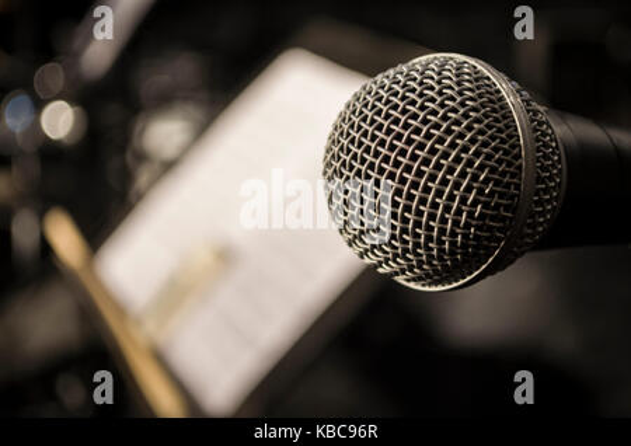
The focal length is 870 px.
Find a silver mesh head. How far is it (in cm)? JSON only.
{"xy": [442, 171], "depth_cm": 18.5}
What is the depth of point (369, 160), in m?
0.190
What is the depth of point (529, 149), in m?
0.185
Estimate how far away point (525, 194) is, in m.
0.184
